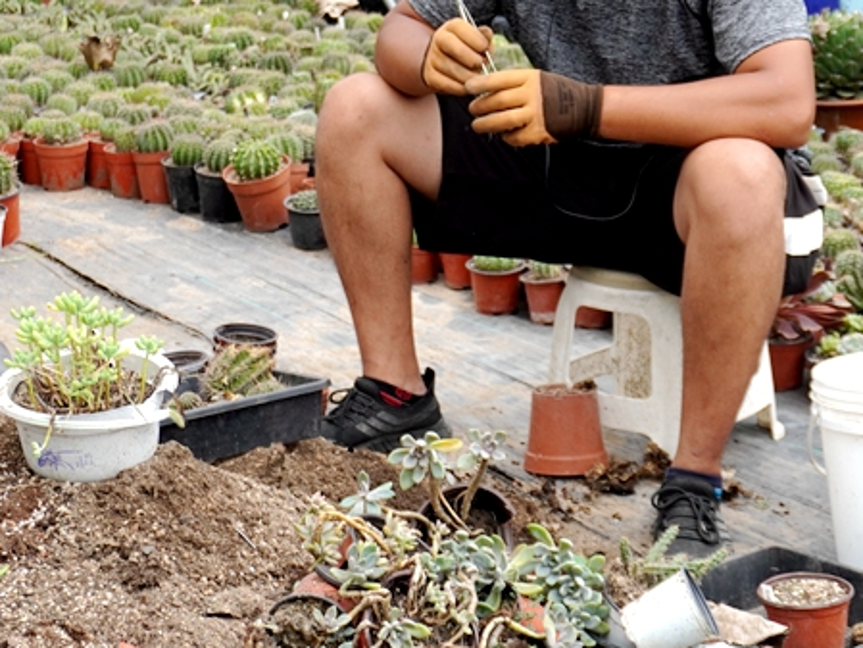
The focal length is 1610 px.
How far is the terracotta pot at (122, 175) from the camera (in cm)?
506.6
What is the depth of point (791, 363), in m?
3.496
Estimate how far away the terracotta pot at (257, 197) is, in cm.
466.4
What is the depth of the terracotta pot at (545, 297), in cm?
390.6
